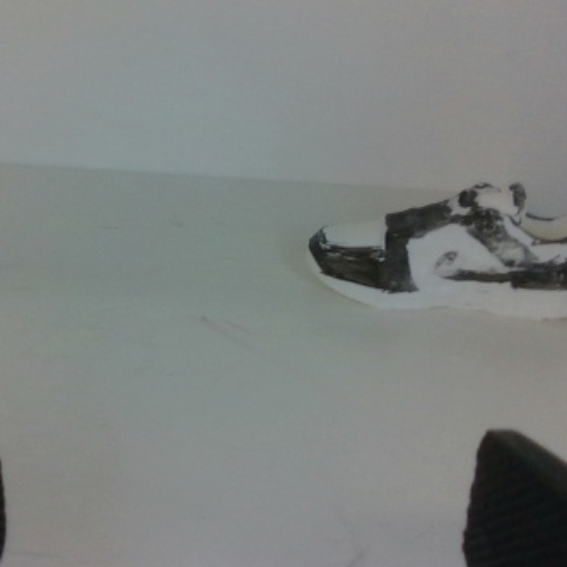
Along the line the hand is pointing, how far ahead of the fingertips does the shoe at 453,251 lie? Give it in cm. A rough figure will do. Answer in a sentence.
Looking down the gripper's axis, the fingertips are behind the shoe at 453,251 by 33 cm.
How big is the sideways gap from the hand to the shoe at 453,251, and which way? Give it in cm. A rough figure will do. Answer in a sentence.
The sideways correction needed to align the end effector with the shoe at 453,251 is 14 cm to the right.
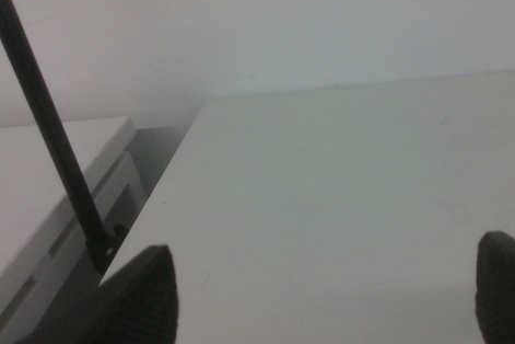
Along the line the hand is pointing, how far ahead of the fingertips does the thin black rod at 42,114 lie? Give it in cm. A rough figure will do. Answer in a sentence.
Looking down the gripper's axis, the fingertips are behind the thin black rod at 42,114 by 31 cm.
How big is the sideways gap from the hand to the thin black rod at 42,114, and which way? Give it in cm. A rough figure will do. Answer in a sentence.
The sideways correction needed to align the end effector with the thin black rod at 42,114 is 24 cm to the left.
